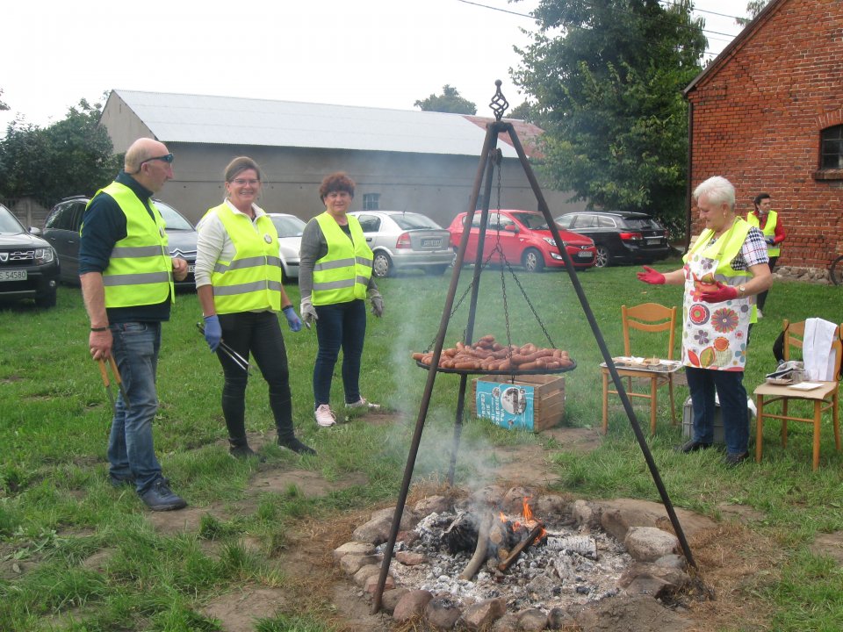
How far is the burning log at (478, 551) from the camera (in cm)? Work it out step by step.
Edges: (492, 514), (466, 580)
True size ~ 35.2 cm
Size in pixels = sqrt((492 - 466)**2 + (580 - 514)**2) = 71 px
Focal length ~ 780 px
Distance = focal length * true size / size in pixels = 780 * 35.2 / 71 = 386.7 cm
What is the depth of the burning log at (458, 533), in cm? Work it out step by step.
Edges: (460, 513), (460, 553)
True size ~ 20.6 cm
Size in pixels = 553 - 513 = 40 px
Distance = focal length * true size / size in pixels = 780 * 20.6 / 40 = 401.7 cm
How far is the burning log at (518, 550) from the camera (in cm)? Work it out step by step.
Edges: (543, 524), (498, 570)
True size ~ 31.8 cm
Size in pixels = sqrt((543 - 498)**2 + (570 - 524)**2) = 64 px
Distance = focal length * true size / size in pixels = 780 * 31.8 / 64 = 387.6 cm
